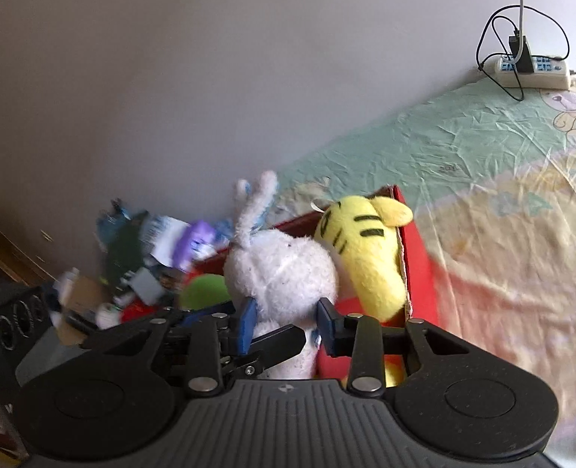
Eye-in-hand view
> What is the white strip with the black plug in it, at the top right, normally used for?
It is normally used to supply electricity to several plugged-in devices.
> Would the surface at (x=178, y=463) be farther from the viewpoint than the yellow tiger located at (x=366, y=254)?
nope
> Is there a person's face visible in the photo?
No, there is no person's face in view.
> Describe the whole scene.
A black gripper with blue-tipped fingers reaches toward a red box holding soft toys, including a white one with long ears and a yellow one with dark stripes. The box sits on a patterned, pastel-coloured cloth beside a plain grey wall. A power strip with black cables is at the top right, and a blurry pile of assorted items is on the left.
